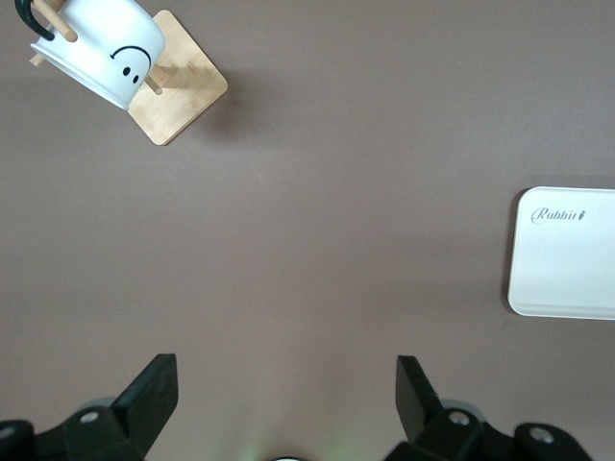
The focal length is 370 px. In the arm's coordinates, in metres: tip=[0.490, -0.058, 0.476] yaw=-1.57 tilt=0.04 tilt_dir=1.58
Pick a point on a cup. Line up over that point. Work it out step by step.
Cup: at (118, 47)
Spot straight below the gripper: (316, 245)
Offset right in the picture ≈ -0.172 m
Offset up in the picture ≈ 0.222 m
Picture right, in the arm's axes = (cos(yaw), sin(yaw)) = (cos(-1.57), sin(-1.57)) = (0.001, -1.000)
Picture up, in the arm's axes = (-sin(yaw), cos(yaw)) = (1.000, 0.001)
Move = offset right · picture right + offset up · picture up = -0.172 · (0.001, -1.000) + 0.222 · (1.000, 0.001) = (0.222, 0.172) m
Target = tip + move = (0.490, -0.058) + (0.222, 0.172) = (0.712, 0.114) m
Distance to move = √(0.222² + 0.172²) = 0.281 m
Lined up before moving (within 0.02 m)? 0.281 ≥ 0.02, so no
